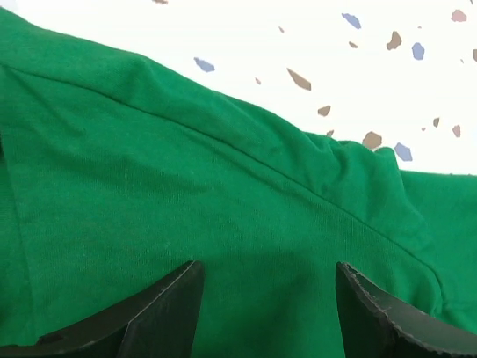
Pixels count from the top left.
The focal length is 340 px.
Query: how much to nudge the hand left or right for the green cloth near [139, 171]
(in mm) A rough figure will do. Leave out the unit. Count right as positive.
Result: -52
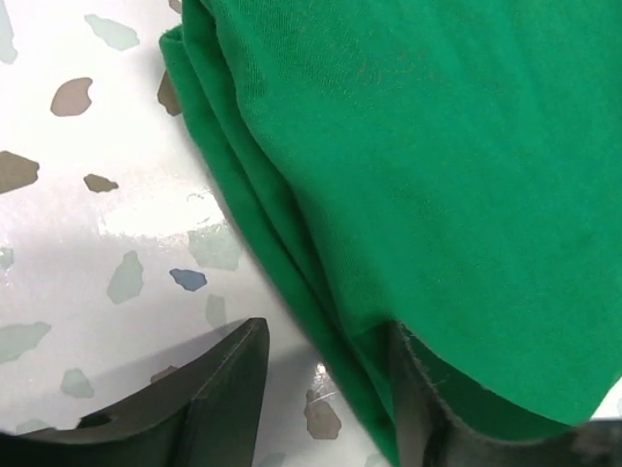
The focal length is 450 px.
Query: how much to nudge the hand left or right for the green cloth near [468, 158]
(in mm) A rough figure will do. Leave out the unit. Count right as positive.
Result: 53
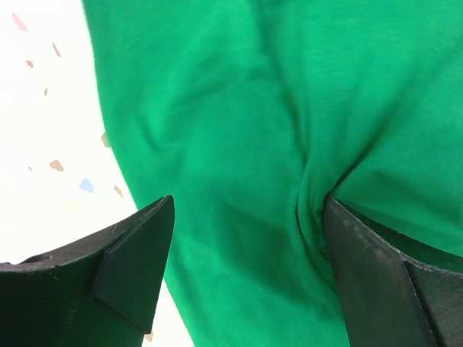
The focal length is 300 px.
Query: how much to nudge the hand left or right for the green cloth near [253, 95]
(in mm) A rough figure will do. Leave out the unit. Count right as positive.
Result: 3
